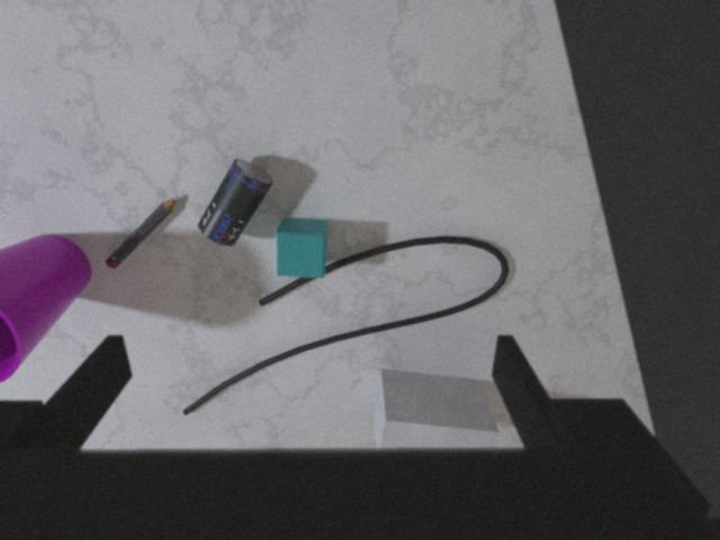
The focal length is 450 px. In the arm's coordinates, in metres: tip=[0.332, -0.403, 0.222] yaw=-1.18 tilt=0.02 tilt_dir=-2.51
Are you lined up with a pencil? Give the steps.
Pencil: at (141, 233)
Spot straight below the gripper: (338, 156)
Gap right in the image ≈ -0.163 m
Gap up in the image ≈ -0.062 m
Image right, in the arm's axes = (cos(yaw), sin(yaw)) = (cos(-1.18), sin(-1.18)) = (0.381, -0.925)
Image up, in the arm's axes = (-sin(yaw), cos(yaw)) = (0.925, 0.381)
Move = gap right × image right + gap up × image up = -0.163 × (0.381, -0.925) + (-0.062) × (0.925, 0.381) = (-0.119, 0.127) m
Target = tip + move = (0.332, -0.403) + (-0.119, 0.127) = (0.213, -0.276) m
Length of the move = √((-0.119)² + 0.127²) = 0.174 m
Lined up (within 0.02 m)? 0.174 ≥ 0.02, so no
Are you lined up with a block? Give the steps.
Block: at (302, 248)
Spot straight below the gripper: (338, 156)
Gap right in the image ≈ -0.028 m
Gap up in the image ≈ -0.063 m
Image right, in the arm's axes = (cos(yaw), sin(yaw)) = (cos(-1.18), sin(-1.18)) = (0.381, -0.925)
Image up, in the arm's axes = (-sin(yaw), cos(yaw)) = (0.925, 0.381)
Move = gap right × image right + gap up × image up = -0.028 × (0.381, -0.925) + (-0.063) × (0.925, 0.381) = (-0.069, 0.002) m
Target = tip + move = (0.332, -0.403) + (-0.069, 0.002) = (0.263, -0.401) m
Length of the move = √((-0.069)² + 0.002²) = 0.069 m
Lined up (within 0.02 m)? 0.069 ≥ 0.02, so no
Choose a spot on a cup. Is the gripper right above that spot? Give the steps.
Cup: at (36, 293)
Spot straight below the gripper: (338, 156)
Gap right in the image ≈ -0.210 m
Gap up in the image ≈ -0.081 m
Image right, in the arm's axes = (cos(yaw), sin(yaw)) = (cos(-1.18), sin(-1.18)) = (0.381, -0.925)
Image up, in the arm's axes = (-sin(yaw), cos(yaw)) = (0.925, 0.381)
Move = gap right × image right + gap up × image up = -0.210 × (0.381, -0.925) + (-0.081) × (0.925, 0.381) = (-0.155, 0.163) m
Target = tip + move = (0.332, -0.403) + (-0.155, 0.163) = (0.177, -0.240) m
Length of the move = √((-0.155)² + 0.163²) = 0.225 m
Lined up (within 0.02 m)? 0.225 ≥ 0.02, so no
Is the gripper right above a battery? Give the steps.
Battery: at (234, 203)
Spot straight below the gripper: (338, 156)
Gap right in the image ≈ -0.077 m
Gap up in the image ≈ -0.029 m
Image right, in the arm's axes = (cos(yaw), sin(yaw)) = (cos(-1.18), sin(-1.18)) = (0.381, -0.925)
Image up, in the arm's axes = (-sin(yaw), cos(yaw)) = (0.925, 0.381)
Move = gap right × image right + gap up × image up = -0.077 × (0.381, -0.925) + (-0.029) × (0.925, 0.381) = (-0.056, 0.060) m
Target = tip + move = (0.332, -0.403) + (-0.056, 0.060) = (0.276, -0.343) m
Length of the move = √((-0.056)² + 0.060²) = 0.082 m
Lined up (within 0.02 m)? 0.082 ≥ 0.02, so no
